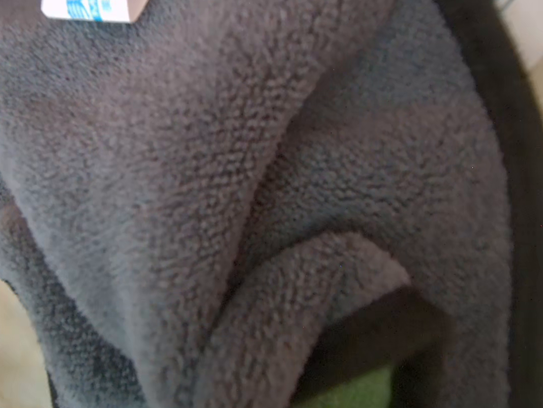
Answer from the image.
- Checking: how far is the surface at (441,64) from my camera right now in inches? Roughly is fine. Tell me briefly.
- About 3 inches.
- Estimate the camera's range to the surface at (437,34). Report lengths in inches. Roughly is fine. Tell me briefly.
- Estimated at 3 inches.
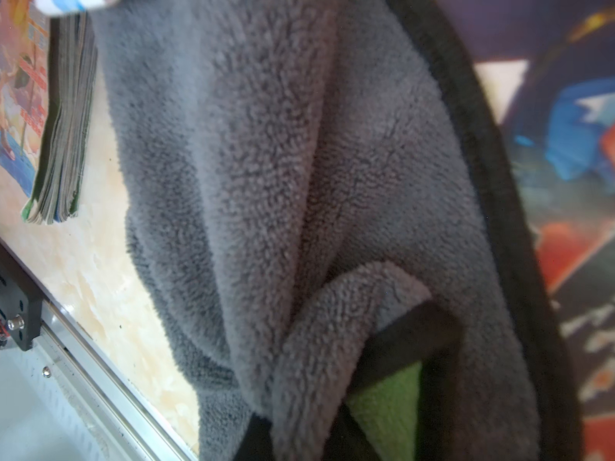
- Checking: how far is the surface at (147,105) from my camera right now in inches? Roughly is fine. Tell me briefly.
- About 3 inches.
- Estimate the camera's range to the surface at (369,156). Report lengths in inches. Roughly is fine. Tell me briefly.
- Estimated at 3 inches.
